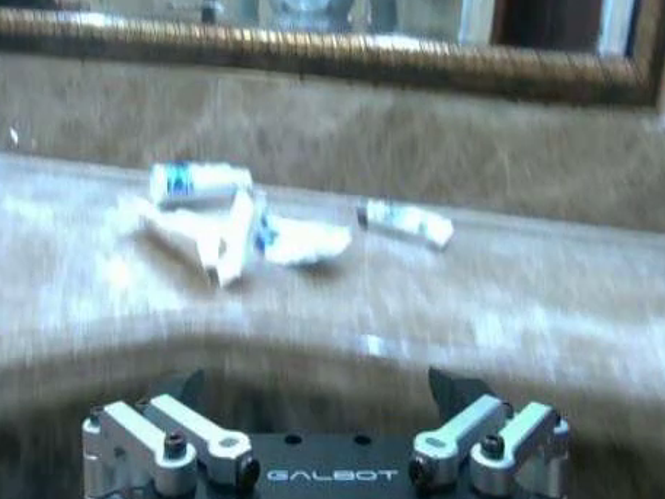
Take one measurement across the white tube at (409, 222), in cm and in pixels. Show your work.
True size ≈ 11.3 cm
Edges: (359, 208), (451, 235)
Apparent size = √((451 − 359)² + (235 − 208)²) = 96 px
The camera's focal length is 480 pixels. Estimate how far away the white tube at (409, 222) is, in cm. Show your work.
Depth = focal length × true size ÷ apparent size = 480 × 11.3 ÷ 96 = 56.5 cm
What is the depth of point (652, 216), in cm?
63.8
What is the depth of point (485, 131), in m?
0.659
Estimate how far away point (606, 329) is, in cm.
39.3
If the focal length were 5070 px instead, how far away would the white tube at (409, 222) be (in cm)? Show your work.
Depth = focal length × true size ÷ apparent size = 5070 × 11.3 ÷ 96 = 596.8 cm
